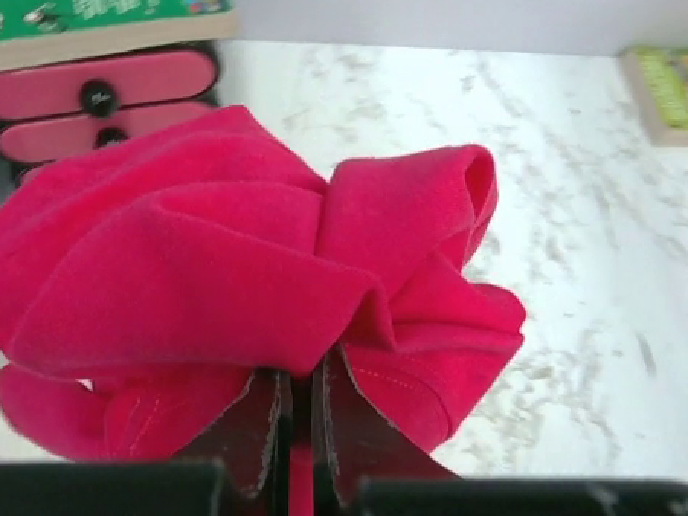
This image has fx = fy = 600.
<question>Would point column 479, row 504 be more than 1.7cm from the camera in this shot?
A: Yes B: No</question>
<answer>A</answer>
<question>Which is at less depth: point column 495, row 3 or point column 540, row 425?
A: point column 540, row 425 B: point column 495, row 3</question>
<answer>A</answer>
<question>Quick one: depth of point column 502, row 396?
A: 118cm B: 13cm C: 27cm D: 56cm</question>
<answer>D</answer>
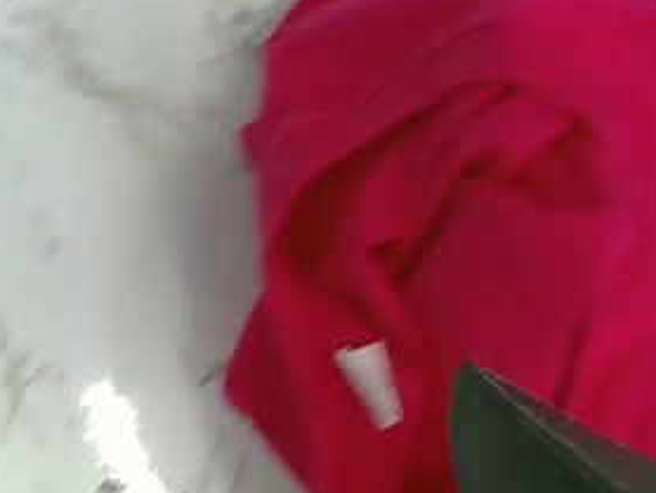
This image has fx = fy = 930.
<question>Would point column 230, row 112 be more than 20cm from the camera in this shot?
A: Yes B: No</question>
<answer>A</answer>
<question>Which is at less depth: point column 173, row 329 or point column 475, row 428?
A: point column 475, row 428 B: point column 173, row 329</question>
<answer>A</answer>
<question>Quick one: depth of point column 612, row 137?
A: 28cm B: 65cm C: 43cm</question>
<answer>A</answer>
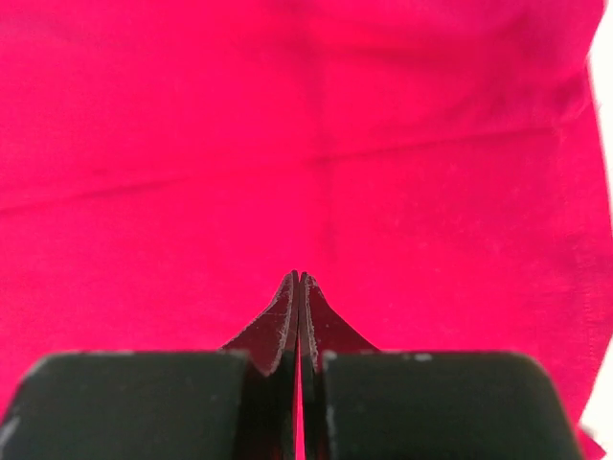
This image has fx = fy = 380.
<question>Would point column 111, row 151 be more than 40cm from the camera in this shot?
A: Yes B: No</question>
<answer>B</answer>
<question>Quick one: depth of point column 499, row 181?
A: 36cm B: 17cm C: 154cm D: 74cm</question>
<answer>B</answer>
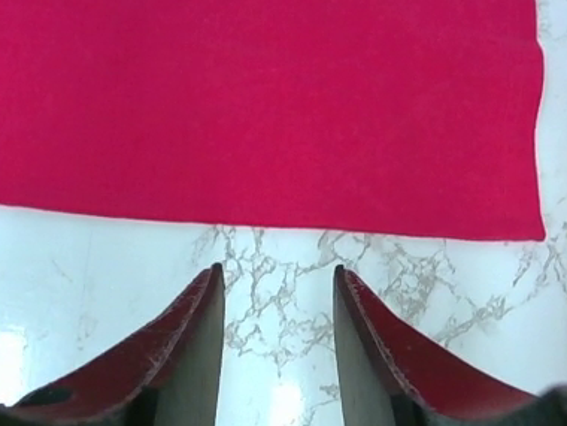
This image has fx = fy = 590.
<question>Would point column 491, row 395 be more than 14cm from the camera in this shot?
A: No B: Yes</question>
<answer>A</answer>
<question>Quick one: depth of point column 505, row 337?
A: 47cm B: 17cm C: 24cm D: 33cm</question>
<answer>D</answer>
